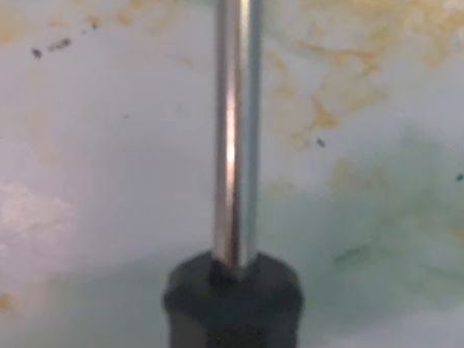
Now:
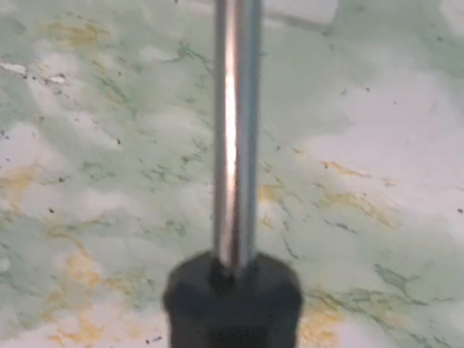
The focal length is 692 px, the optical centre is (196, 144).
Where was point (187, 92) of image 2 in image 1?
out of view
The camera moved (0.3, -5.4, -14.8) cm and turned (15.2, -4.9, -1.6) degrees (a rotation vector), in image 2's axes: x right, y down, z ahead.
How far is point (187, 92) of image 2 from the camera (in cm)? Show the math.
Match in image 1: out of view, so can't triangulate
Depth by eye ≈ 25.5 cm
